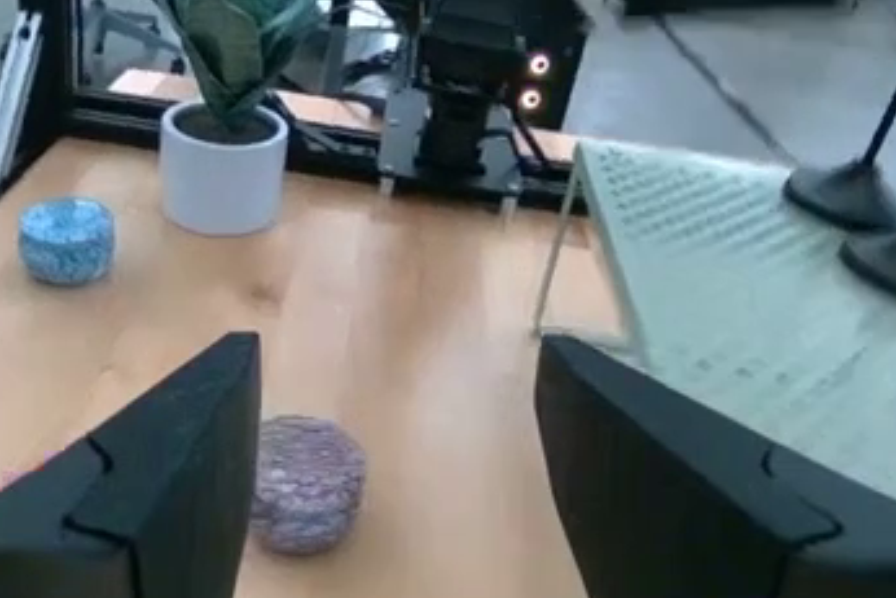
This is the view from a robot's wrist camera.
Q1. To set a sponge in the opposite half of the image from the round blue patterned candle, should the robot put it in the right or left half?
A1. right

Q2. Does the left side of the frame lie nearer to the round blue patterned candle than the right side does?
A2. yes

